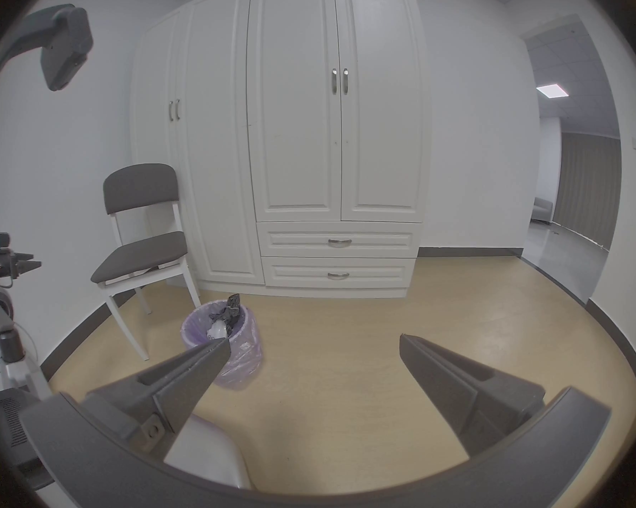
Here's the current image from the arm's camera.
| lens-to-spot at pixel [321, 185] distance | 76.5 centimetres |
| lens-to-spot at pixel [154, 209] distance | 83.3 centimetres |
| lens-to-spot at pixel [288, 198] distance | 79.5 centimetres |
| lens-to-spot at pixel [236, 188] distance | 78.1 centimetres |
| lens-to-spot at pixel [438, 147] distance | 108.0 centimetres |
| lens-to-spot at pixel [315, 128] distance | 66.2 centimetres |
| the spot at pixel [466, 189] distance from lens | 118.5 centimetres |
